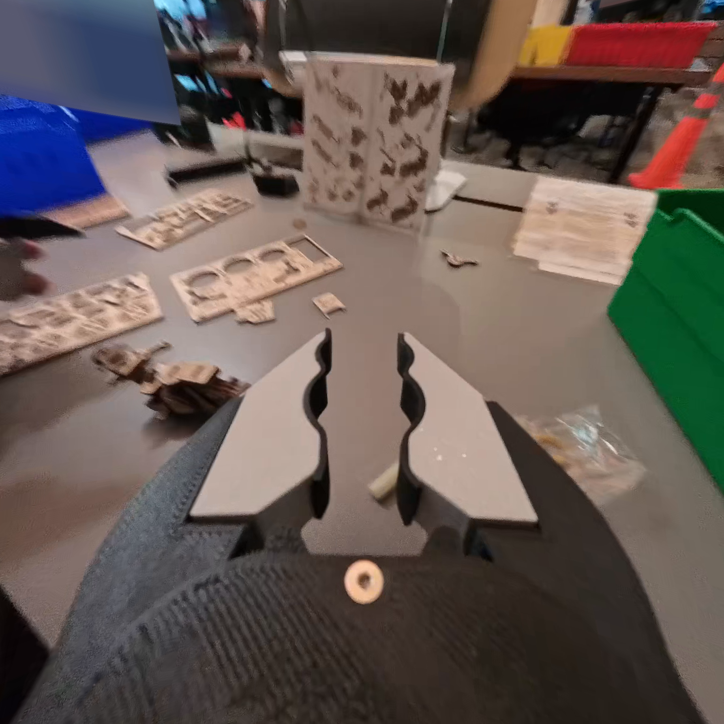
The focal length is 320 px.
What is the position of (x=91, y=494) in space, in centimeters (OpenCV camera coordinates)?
(-16.4, 8.1, 19.6)

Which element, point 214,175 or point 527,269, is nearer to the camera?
point 527,269

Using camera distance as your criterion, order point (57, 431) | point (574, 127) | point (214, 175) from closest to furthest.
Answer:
point (57, 431), point (214, 175), point (574, 127)

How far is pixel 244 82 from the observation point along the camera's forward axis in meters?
1.931

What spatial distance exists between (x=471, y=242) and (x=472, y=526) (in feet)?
1.290

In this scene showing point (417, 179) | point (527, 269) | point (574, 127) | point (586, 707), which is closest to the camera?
point (586, 707)

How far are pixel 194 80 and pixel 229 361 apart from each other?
2.861 m

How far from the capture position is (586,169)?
101.57 inches

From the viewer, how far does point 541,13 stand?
1.380m

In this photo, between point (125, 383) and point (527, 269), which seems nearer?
point (125, 383)

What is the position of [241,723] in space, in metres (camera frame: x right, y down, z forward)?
(-0.014, 0.043, 0.038)

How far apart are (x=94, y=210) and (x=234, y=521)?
1.976 feet

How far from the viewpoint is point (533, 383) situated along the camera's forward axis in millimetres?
241

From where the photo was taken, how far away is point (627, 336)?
0.263m

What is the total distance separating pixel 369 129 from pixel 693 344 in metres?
0.381

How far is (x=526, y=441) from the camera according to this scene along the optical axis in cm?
7.9

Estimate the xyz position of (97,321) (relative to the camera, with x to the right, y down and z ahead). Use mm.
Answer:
(-249, -39, 305)

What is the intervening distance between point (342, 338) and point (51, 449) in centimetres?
21.7

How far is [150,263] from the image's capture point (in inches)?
14.87

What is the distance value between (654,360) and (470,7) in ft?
1.223

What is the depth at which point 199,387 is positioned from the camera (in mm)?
208

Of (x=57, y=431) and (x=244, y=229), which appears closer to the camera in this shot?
(x=57, y=431)

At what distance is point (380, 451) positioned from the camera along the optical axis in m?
0.208
